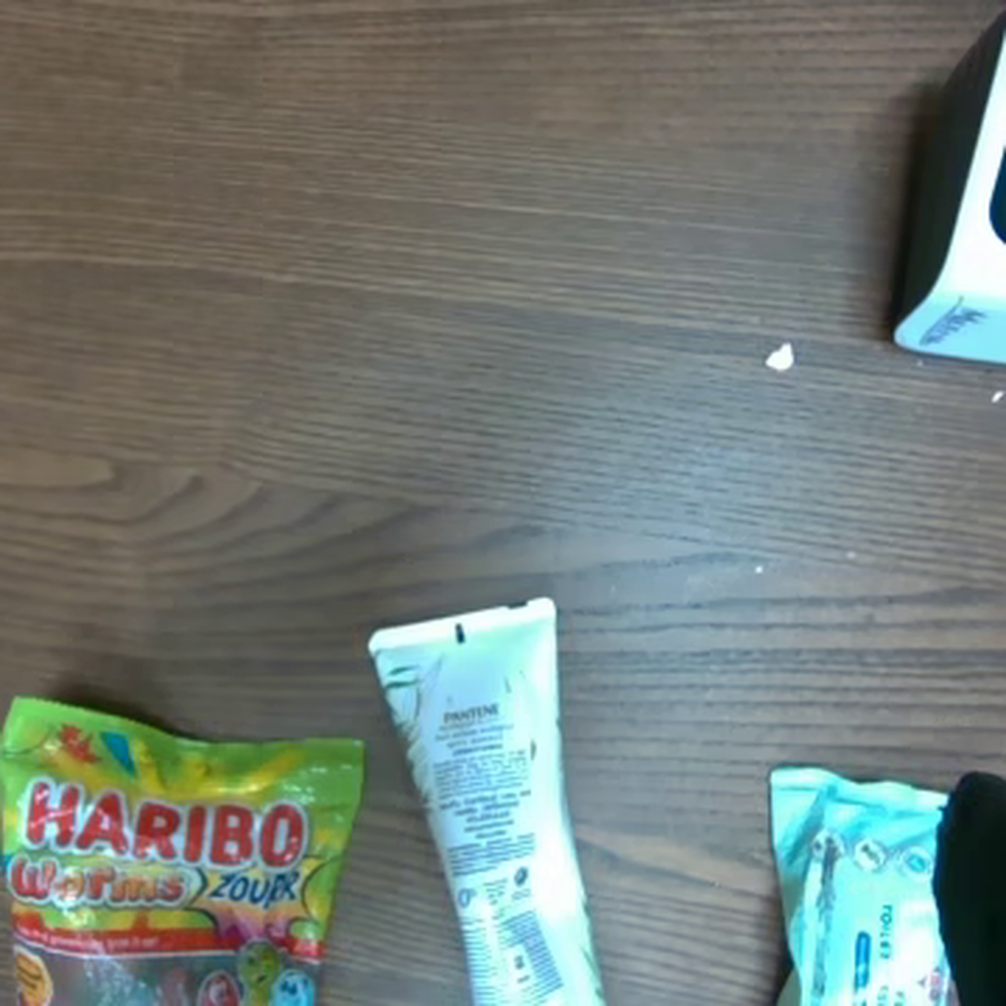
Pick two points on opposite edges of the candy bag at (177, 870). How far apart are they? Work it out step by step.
Physical span ≈ 12.7 cm
Edge pixels: (3, 848), (333, 891)
Span in pixels = √((333 - 3)² + (891 - 848)²) = 333 px
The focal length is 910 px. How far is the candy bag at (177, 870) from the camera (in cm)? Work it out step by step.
Distance from the camera = focal length · physical span / span in pixels = 910 · 12.7 / 333 = 34.7 cm
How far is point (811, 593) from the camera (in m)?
0.374
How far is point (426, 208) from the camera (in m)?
0.398
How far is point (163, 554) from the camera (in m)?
0.392
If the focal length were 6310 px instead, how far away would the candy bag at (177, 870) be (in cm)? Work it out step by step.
Distance from the camera = focal length · physical span / span in pixels = 6310 · 12.7 / 333 = 240.7 cm
